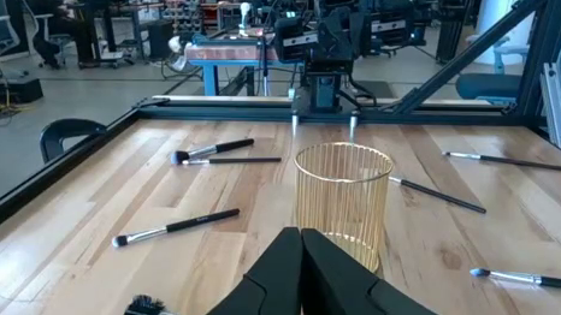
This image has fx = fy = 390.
deeper object, the spot at (135, 160) vs the spot at (455, 281): the spot at (135, 160)
nearest pick (the spot at (406, 290), the spot at (501, 148)): the spot at (406, 290)
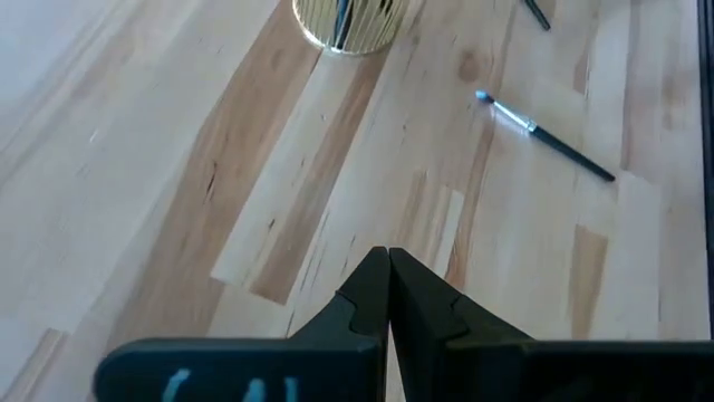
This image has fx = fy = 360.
deeper object, the spot at (350, 121) vs the spot at (678, 26): the spot at (678, 26)
nearest pick (the spot at (403, 211), the spot at (629, 181)): the spot at (403, 211)
